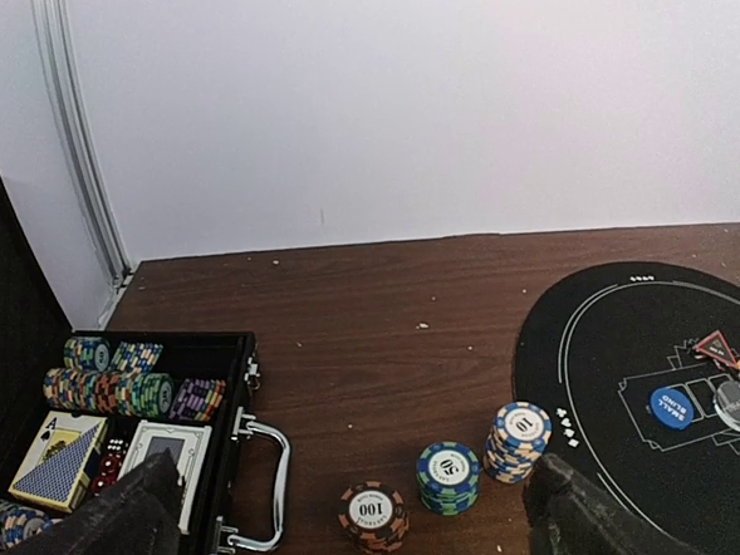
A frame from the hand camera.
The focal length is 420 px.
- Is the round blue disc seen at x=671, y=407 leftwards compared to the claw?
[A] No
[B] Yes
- [A] No
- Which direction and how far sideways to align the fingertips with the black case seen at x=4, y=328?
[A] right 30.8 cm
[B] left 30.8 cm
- [B] left 30.8 cm
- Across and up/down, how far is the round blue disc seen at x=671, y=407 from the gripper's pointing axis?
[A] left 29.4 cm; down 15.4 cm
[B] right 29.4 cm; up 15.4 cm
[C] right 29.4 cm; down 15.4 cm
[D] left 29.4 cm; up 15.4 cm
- [C] right 29.4 cm; down 15.4 cm
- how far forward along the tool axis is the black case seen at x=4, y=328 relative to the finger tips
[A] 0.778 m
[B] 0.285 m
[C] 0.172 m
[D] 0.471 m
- [C] 0.172 m
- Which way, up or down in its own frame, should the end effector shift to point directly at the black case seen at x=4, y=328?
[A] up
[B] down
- [B] down
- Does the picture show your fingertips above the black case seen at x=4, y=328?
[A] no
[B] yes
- [A] no
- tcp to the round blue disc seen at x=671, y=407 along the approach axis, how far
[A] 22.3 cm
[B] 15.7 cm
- [B] 15.7 cm
